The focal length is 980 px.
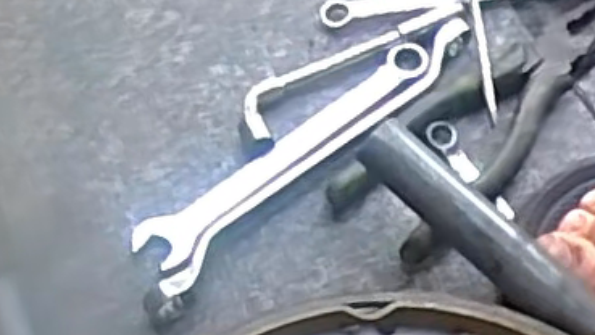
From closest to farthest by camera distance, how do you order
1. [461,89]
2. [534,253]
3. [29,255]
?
[534,253] < [29,255] < [461,89]

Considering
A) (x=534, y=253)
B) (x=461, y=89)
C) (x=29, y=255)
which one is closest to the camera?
(x=534, y=253)

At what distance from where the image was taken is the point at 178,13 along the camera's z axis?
54.1cm

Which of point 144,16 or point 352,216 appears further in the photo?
point 144,16

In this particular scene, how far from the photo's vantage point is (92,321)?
1.446 ft

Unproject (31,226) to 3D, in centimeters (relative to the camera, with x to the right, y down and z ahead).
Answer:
(-12.7, 2.8, 46.2)

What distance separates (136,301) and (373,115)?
15.4 centimetres

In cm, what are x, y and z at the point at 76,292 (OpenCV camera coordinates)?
(-10.1, 5.7, 44.6)

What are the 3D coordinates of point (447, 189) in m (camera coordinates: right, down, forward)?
(0.064, 0.009, 0.417)

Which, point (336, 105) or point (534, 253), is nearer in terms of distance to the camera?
point (534, 253)

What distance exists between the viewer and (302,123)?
20.00 inches

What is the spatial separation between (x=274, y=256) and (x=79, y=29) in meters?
0.172

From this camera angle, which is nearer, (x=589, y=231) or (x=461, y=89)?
(x=589, y=231)

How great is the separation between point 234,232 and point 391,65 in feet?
0.425

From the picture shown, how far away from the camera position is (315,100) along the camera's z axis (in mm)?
513

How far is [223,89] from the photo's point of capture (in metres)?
0.514

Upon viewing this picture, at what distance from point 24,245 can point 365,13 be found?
22.1cm

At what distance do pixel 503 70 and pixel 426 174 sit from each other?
0.401 feet

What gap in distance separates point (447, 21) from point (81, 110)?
0.660 ft

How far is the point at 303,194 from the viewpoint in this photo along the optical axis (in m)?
0.478

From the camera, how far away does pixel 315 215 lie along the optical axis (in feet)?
1.566

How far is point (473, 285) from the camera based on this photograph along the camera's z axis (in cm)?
46.3

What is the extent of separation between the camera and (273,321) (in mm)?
349
